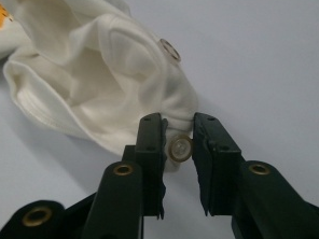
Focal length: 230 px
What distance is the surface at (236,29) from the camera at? 20.8 centimeters
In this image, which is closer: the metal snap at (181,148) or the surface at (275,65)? The metal snap at (181,148)
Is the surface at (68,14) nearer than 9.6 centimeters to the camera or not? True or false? False
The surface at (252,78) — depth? 17.9 centimeters
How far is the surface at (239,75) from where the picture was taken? 18.0 centimeters
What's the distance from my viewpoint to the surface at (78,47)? 12.8 centimeters
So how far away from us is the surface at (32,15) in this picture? 14.1 centimeters
